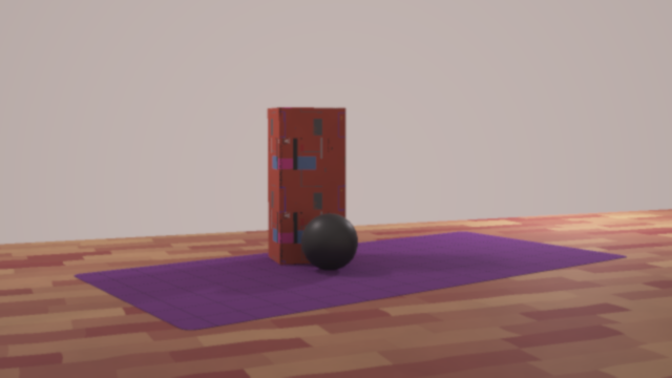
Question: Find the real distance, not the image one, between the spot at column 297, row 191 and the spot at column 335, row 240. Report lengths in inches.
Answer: 3.3 inches.

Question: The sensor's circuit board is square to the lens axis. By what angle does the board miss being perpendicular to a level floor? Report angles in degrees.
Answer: 5°.

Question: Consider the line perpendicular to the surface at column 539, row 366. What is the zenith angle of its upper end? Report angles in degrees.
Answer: 0°.

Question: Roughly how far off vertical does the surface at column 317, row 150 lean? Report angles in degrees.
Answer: 0°.

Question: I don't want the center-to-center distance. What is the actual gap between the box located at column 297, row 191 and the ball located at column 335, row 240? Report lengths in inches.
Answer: 0.5 inches.

